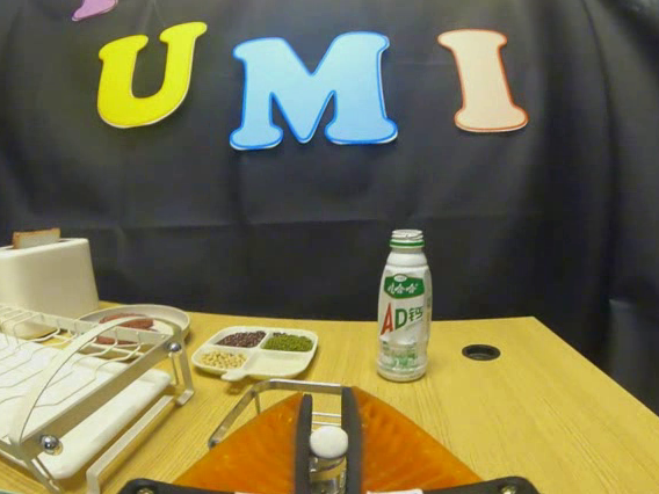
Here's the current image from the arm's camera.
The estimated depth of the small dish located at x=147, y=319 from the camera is 60.1 cm.
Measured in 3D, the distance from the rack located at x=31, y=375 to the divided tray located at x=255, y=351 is 30.2 cm.
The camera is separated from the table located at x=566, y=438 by 25.7 cm.
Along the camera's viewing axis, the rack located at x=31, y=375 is 32.1 cm out.
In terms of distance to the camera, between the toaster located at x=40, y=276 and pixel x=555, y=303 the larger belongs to pixel x=555, y=303.
